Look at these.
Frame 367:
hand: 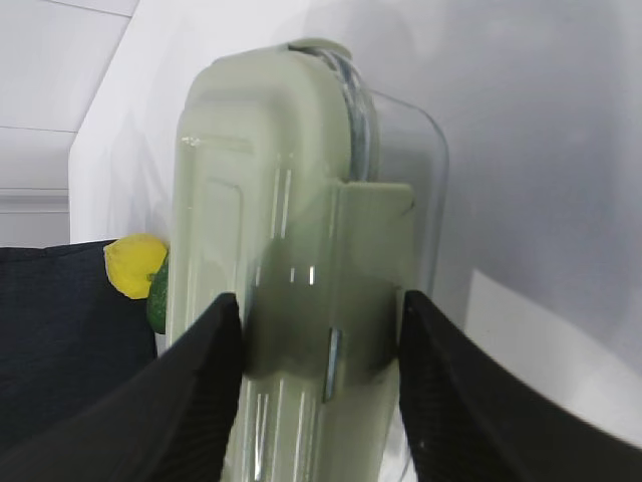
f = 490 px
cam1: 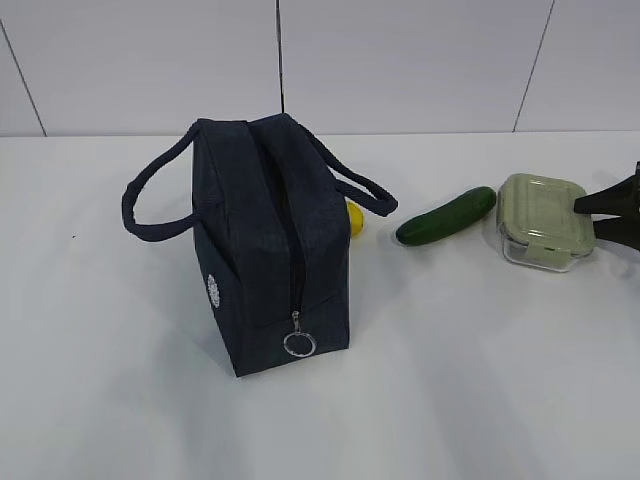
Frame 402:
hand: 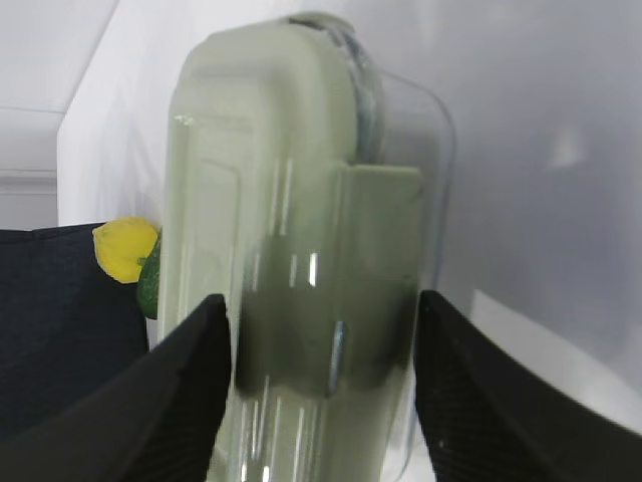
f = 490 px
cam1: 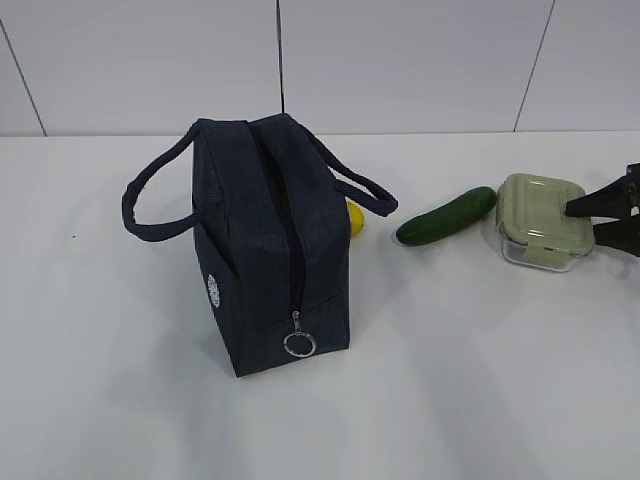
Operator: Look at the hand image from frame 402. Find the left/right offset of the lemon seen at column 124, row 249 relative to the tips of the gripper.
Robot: left 13.8 cm
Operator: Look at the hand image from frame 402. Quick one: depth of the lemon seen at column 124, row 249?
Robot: 36.2 cm
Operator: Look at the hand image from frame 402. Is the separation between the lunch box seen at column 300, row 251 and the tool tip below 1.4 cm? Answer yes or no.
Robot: no
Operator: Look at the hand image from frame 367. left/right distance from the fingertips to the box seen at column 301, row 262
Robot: left 0.4 cm
